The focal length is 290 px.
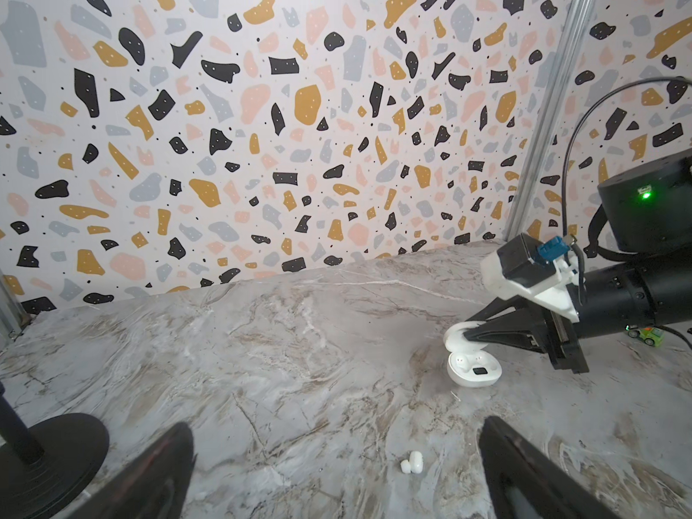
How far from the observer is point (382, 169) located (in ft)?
2.285

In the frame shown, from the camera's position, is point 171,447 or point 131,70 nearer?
point 171,447

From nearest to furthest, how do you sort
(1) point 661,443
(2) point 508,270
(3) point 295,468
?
1. (2) point 508,270
2. (3) point 295,468
3. (1) point 661,443

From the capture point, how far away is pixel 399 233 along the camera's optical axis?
78.6cm

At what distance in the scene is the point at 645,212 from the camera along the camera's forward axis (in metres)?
0.236

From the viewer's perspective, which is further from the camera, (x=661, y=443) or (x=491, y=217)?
(x=491, y=217)

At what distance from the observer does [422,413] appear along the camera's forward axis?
1.233 ft

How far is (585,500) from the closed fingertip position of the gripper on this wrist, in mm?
63

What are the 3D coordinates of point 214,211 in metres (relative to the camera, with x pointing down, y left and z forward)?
(-0.089, 0.269, 0.589)

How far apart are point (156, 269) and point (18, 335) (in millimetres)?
244

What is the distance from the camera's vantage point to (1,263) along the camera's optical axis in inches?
18.97

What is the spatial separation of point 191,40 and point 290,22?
0.550 feet

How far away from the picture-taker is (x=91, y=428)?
32.4 centimetres

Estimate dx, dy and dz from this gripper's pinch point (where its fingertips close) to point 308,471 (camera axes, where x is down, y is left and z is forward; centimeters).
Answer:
(16.3, 3.8, 21.8)

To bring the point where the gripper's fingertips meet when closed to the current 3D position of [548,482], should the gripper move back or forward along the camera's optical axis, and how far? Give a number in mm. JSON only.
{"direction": "back", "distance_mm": 26}

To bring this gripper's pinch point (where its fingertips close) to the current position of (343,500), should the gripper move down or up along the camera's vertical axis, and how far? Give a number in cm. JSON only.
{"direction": "down", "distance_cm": 17.5}

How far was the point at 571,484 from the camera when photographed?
0.216ft

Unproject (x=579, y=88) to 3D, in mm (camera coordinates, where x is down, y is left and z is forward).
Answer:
(-365, -536, 708)

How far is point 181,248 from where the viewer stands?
59.0 cm

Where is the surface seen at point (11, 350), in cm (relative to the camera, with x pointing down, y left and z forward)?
(13.6, 53.5, 43.7)

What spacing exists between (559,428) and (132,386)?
1.877 ft

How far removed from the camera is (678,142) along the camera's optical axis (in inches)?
22.57

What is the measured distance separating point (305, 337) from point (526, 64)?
0.762m

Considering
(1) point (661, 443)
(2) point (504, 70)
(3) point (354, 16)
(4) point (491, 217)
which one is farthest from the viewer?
(4) point (491, 217)

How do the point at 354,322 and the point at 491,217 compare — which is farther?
the point at 491,217

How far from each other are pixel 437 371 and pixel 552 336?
0.187m

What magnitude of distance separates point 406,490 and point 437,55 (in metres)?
0.721
